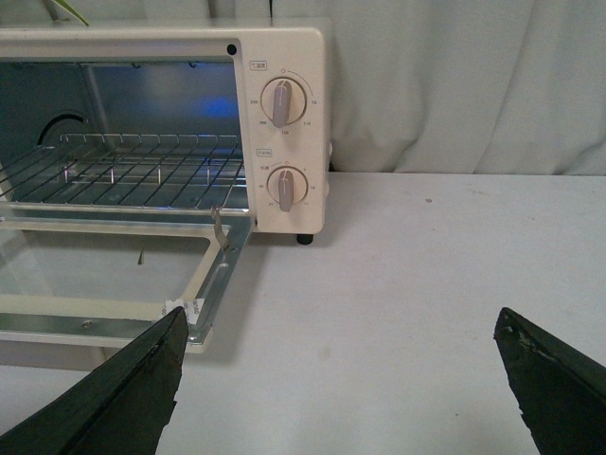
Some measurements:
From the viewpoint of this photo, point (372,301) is 13.0 in away.
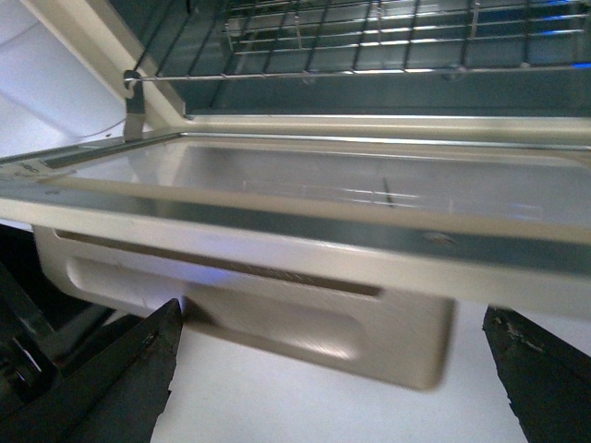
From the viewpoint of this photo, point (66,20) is 7.9 in away.
